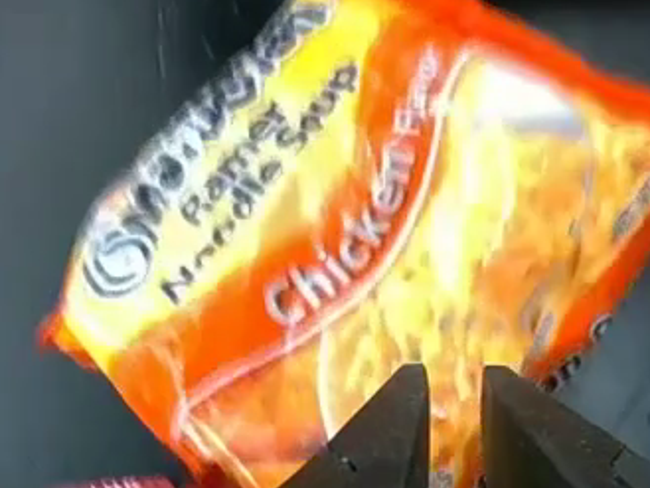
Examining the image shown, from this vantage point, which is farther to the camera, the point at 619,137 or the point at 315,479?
the point at 619,137

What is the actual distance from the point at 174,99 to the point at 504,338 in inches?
4.99

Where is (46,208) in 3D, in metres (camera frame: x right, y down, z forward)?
(-0.081, -0.010, 0.199)

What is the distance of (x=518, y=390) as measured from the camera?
90 mm

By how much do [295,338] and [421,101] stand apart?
0.057 metres

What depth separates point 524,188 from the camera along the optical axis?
0.423ft

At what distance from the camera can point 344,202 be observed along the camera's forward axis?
0.137 m

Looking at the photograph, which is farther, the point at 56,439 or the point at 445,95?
the point at 56,439

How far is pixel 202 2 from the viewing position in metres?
0.209

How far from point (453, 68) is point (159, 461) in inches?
4.72

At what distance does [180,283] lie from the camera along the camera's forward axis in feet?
0.454

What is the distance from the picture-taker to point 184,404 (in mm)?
135

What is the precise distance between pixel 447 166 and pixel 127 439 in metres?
0.108

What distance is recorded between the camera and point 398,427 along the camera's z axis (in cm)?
7.8

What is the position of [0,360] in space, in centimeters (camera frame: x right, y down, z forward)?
(-8.9, 3.3, 18.6)

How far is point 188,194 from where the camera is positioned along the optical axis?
144 millimetres

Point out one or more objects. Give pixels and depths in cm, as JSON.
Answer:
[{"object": "orange chicken-flavour packet", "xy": [392, 234], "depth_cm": 13.4}]
